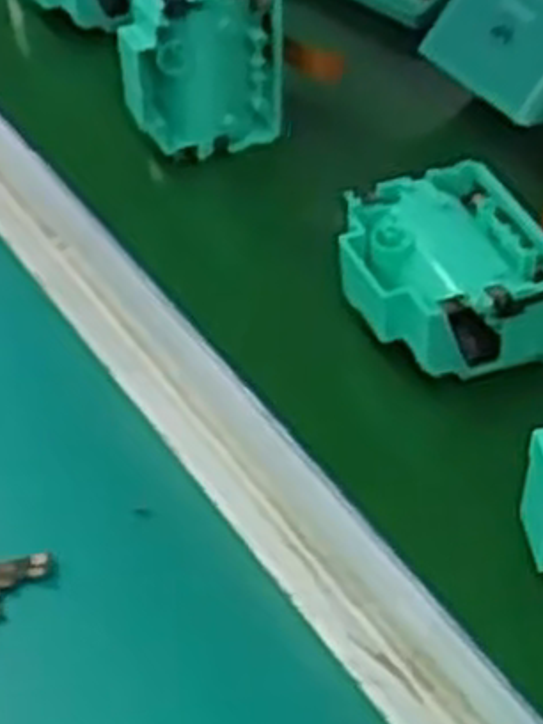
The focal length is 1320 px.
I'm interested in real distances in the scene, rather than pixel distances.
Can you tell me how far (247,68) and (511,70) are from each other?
0.369 feet

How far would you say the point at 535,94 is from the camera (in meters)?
0.568

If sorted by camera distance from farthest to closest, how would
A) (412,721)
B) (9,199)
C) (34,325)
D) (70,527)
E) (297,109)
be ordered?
(297,109) > (9,199) > (34,325) > (70,527) > (412,721)

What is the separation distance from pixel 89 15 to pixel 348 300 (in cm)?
25.2

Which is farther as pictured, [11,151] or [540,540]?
[11,151]

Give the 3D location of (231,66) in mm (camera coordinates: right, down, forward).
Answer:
(-17, -123, 574)

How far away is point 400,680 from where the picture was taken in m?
0.381

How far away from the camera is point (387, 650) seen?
39.0 centimetres

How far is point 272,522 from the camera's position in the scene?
429mm

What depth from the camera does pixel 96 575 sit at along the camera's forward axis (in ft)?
1.372

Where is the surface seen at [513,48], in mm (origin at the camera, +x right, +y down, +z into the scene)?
(102, -131, 589)

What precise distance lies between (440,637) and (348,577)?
3.5cm

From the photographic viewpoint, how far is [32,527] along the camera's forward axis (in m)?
0.442

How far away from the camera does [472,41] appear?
600 millimetres

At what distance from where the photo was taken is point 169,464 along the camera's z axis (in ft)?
1.469

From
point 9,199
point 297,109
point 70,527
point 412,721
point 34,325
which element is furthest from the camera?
point 297,109

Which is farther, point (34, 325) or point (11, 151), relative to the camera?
point (11, 151)

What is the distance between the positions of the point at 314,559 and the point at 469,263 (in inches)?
5.02

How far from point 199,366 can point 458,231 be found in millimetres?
105

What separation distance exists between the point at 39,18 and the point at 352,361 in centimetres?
29.4

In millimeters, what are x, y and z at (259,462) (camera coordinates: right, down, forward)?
(-4, 34, 449)

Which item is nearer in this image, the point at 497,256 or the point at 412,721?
the point at 412,721

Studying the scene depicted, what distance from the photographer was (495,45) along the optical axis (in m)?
0.594
